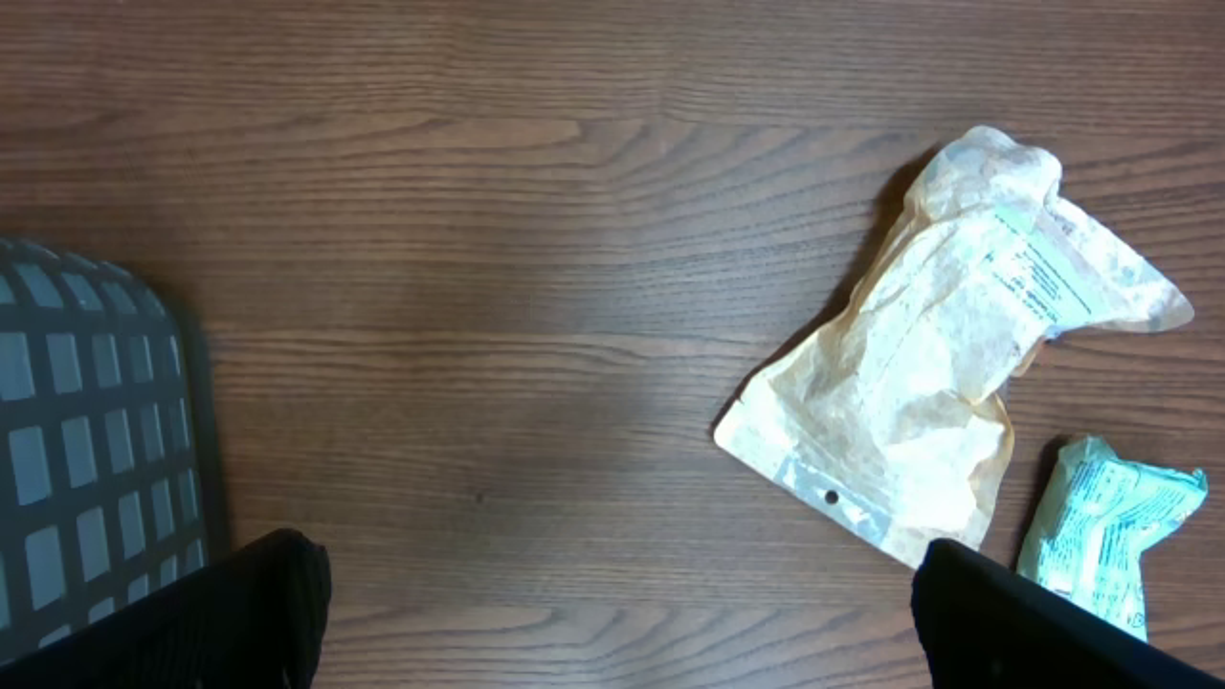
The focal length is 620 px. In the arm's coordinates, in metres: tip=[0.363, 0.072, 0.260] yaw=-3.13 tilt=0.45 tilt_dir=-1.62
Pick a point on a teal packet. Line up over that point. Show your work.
Teal packet: pixel (1116, 504)
Where the gripper would land: (599, 398)
Offset right in the picture ≈ 0.286 m
Offset up in the picture ≈ -0.054 m
Picture right, in the arm's axes = (cos(yaw), sin(yaw)) = (cos(-3.13), sin(-3.13)) = (-1.000, -0.012)
Picture up, in the arm's axes = (-sin(yaw), cos(yaw)) = (0.012, -1.000)
Move = offset right × picture right + offset up × picture up = 0.286 × (-1.000, -0.012) + (-0.054) × (0.012, -1.000) = (-0.287, 0.051) m
Target = tip + move = (0.363, 0.072) + (-0.287, 0.051) = (0.076, 0.123) m
Length of the move = √((-0.287)² + 0.051²) = 0.291 m
Lined up before the move (within 0.02 m)? 0.291 ≥ 0.02, so no
